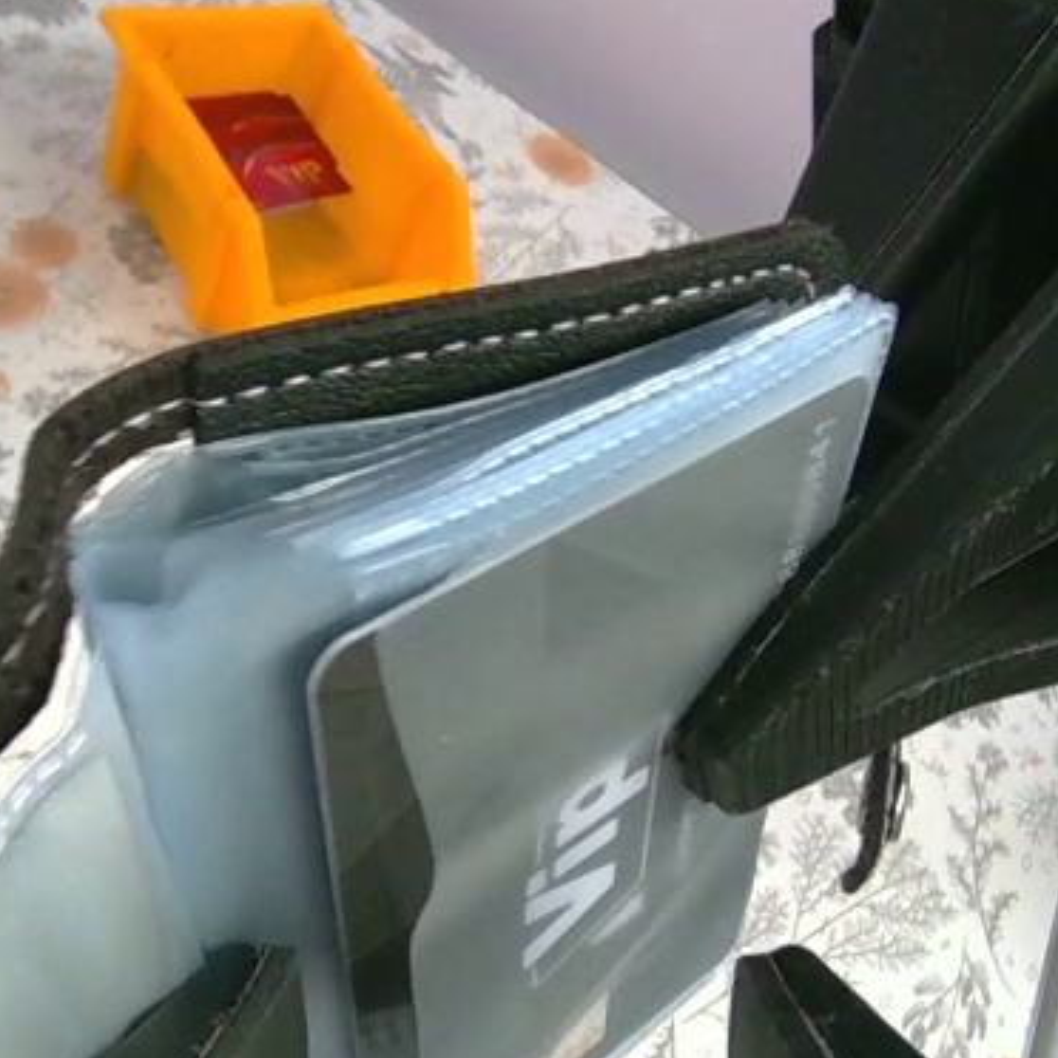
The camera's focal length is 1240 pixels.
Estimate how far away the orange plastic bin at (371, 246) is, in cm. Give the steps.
Physical size ≈ 16.3 cm
Edges: (106, 169), (447, 163)
Size in pixels = √((447 − 106)² + (169 − 163)²) = 341 px
Depth = focal length × physical size / size in pixels = 1240 × 16.3 / 341 = 59.3 cm
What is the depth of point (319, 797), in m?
0.085
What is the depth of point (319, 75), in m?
0.615
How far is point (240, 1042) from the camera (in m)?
0.080
